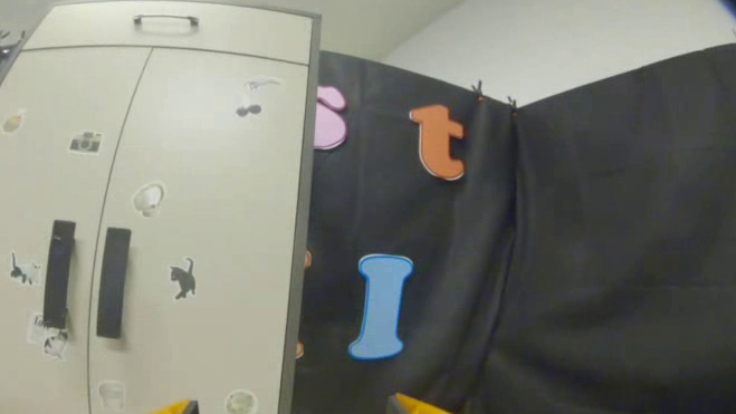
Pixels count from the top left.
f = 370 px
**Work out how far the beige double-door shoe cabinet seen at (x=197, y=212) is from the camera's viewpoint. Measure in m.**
Approximately 0.412 m

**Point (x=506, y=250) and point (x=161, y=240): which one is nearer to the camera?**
Point (x=161, y=240)

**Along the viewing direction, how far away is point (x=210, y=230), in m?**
Approximately 0.413 m

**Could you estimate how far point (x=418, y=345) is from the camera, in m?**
Approximately 0.956 m

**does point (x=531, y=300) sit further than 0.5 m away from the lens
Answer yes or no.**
Yes

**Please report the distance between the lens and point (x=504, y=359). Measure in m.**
Approximately 0.930 m

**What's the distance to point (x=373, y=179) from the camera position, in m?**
Approximately 0.970 m

